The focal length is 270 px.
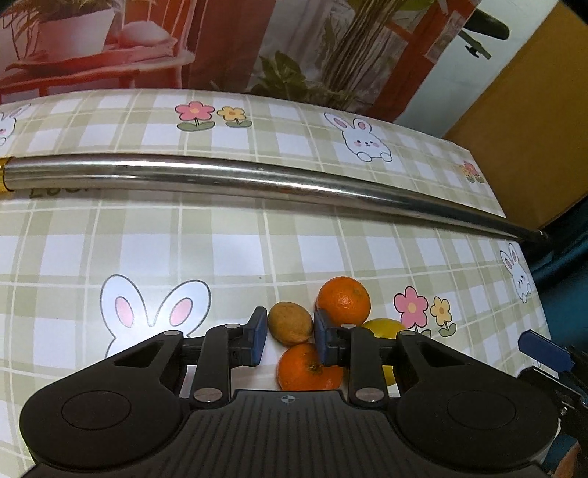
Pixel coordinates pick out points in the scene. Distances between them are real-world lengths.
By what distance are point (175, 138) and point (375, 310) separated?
0.747ft

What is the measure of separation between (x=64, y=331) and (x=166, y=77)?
44.7 centimetres

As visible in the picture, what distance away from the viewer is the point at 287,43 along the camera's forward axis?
0.387 m

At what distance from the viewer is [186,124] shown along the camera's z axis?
0.233 m

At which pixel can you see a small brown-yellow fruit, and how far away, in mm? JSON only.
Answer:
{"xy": [290, 323], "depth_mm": 156}

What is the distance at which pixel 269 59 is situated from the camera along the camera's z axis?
413mm

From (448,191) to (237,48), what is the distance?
415 mm

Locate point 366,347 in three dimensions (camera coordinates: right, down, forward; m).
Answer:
(0.027, 0.034, 0.087)

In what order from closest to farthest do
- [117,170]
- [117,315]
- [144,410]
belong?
[144,410]
[117,315]
[117,170]

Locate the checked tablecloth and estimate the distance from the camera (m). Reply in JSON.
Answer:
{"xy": [147, 228], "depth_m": 0.174}

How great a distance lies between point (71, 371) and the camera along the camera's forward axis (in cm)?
11.5

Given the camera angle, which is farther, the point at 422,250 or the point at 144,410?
the point at 422,250

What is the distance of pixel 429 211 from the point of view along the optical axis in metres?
0.260

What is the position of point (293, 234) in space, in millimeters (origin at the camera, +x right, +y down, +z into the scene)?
(3, -11, 213)

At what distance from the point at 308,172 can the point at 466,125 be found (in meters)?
0.467

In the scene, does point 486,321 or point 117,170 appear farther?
point 486,321

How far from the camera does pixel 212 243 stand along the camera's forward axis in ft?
0.614

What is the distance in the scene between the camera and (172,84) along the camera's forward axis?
0.400m

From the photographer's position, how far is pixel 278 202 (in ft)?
0.728
